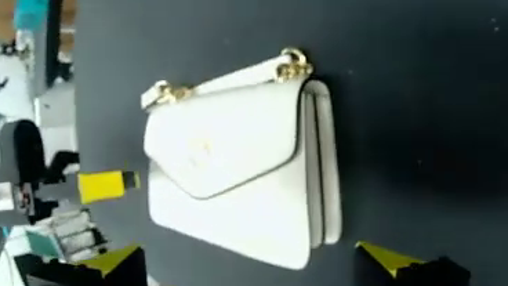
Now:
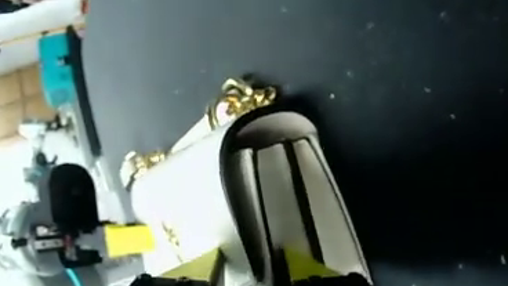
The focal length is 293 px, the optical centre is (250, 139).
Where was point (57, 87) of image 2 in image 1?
[28, 11]
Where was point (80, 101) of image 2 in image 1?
[49, 30]
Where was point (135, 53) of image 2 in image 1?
[181, 4]
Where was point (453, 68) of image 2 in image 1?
[409, 78]
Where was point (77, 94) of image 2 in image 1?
[47, 22]
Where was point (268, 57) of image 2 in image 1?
[318, 46]
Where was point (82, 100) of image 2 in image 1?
[51, 29]
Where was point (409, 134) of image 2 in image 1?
[383, 101]
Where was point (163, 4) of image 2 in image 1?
out of view
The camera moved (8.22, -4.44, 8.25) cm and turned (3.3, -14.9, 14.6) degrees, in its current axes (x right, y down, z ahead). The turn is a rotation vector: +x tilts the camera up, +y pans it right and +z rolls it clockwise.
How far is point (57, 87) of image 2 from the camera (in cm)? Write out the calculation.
Same point in image 1: (28, 11)
Lens distortion: too large to triangulate
Depth by eye ≈ 119.0 cm
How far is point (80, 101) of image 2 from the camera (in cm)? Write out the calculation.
Same point in image 1: (49, 30)
Lens distortion: too large to triangulate
Depth by eye ≈ 122.1 cm
